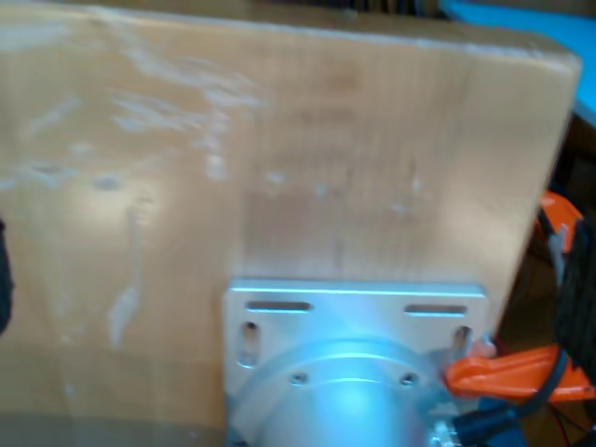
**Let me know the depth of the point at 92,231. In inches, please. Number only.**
10.5

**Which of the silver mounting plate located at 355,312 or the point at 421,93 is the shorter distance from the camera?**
point at 421,93

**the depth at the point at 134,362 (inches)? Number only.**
12.1

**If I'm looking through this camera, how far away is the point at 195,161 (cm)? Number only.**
25.4

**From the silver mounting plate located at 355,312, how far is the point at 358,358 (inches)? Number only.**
0.9

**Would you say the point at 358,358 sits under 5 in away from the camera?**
Nope

